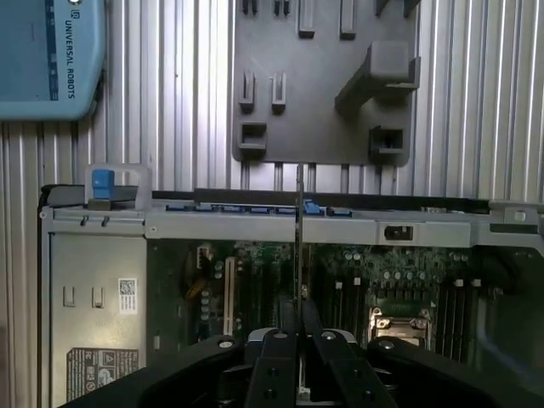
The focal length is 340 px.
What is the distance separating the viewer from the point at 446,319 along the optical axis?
38.7cm

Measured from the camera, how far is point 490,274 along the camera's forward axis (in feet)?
1.207

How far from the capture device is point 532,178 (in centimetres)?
40.1

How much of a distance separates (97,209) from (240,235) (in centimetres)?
10.2

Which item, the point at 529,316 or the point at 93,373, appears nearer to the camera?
the point at 93,373

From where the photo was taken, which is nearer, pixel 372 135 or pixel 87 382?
pixel 87 382

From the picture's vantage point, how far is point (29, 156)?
38.7cm

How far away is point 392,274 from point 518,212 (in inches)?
6.46

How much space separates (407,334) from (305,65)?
1.085ft

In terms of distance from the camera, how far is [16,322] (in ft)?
1.291

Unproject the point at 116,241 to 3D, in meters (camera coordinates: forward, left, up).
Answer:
(0.228, 0.106, -0.023)

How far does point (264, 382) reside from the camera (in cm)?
7.9

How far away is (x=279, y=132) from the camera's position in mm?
387

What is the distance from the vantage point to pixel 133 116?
0.387m

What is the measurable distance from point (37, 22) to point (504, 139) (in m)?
0.540

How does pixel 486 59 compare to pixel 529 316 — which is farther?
pixel 486 59

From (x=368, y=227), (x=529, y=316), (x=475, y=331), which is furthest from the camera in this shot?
(x=475, y=331)

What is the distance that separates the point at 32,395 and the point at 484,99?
2.120 ft

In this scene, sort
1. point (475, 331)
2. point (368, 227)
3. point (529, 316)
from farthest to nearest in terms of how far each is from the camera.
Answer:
point (475, 331), point (529, 316), point (368, 227)

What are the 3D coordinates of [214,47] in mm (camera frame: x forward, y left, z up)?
(386, 66, 186)

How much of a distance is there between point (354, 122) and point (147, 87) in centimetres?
24.4

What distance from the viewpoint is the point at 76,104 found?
35.0 cm

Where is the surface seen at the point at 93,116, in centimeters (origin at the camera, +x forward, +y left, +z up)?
(38.6, 20.6, 10.7)
